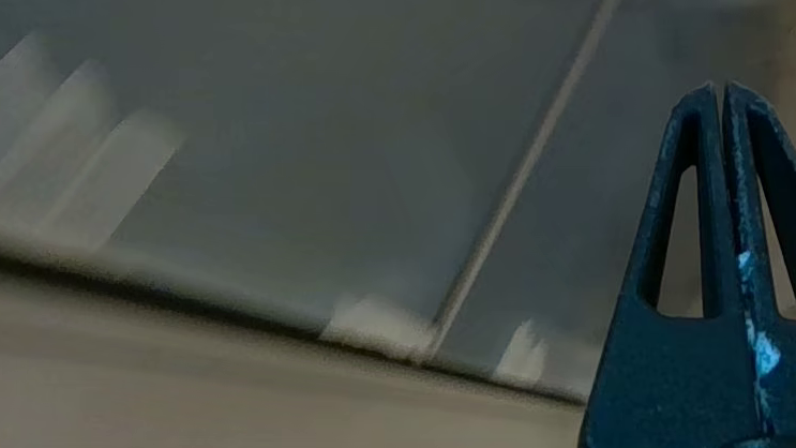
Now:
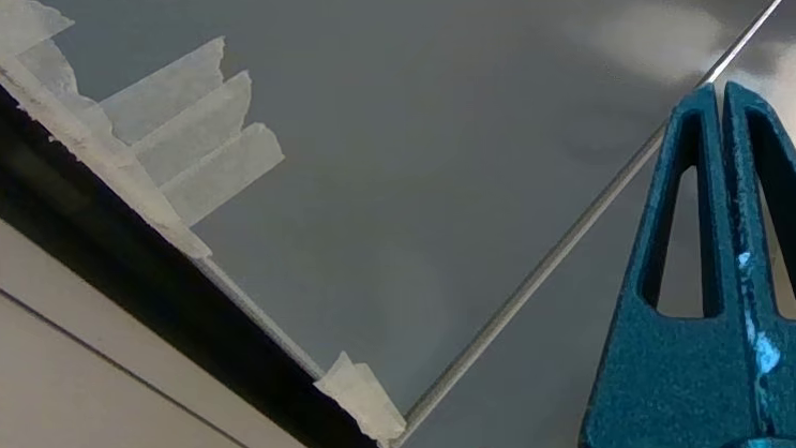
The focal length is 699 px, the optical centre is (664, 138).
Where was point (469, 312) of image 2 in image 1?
[468, 210]
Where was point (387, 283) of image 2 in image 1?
[367, 213]
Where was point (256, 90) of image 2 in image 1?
[121, 72]
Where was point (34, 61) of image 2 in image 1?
out of view
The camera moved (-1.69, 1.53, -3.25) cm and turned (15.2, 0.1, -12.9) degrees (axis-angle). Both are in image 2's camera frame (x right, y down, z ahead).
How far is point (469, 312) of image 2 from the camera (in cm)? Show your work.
Same point in image 1: (468, 210)
Lens distortion: small
Corrected for the turn = (468, 210) rotated by (-15.2, -0.1, 12.9) degrees = (422, 356)
Disparity in x = 422 - 469 = -47 px
Pixels from centre = 422 - 664 = -242 px
Depth = (focal length * move right - pixels from centre * move ahead) / disparity = (699 * (-1.69) - (-242) * (-3.25)) / (-47) = (-1181.31 - 786.5) / (-47) = -1967.81 / (-47) = 41.9 cm
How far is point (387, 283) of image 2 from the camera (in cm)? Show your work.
Same point in image 1: (367, 213)
Lens distortion: small
Corrected for the turn = (367, 213) rotated by (-15.2, -0.1, 12.9) degrees = (318, 334)
Disparity in x = 318 - 387 = -69 px
Pixels from centre = 318 - 664 = -346 px
Depth = (focal length * move right - pixels from centre * move ahead) / disparity = (699 * (-1.69) - (-346) * (-3.25)) / (-69) = (-1181.31 - 1124.5) / (-69) = -2305.81 / (-69) = 33.4 cm
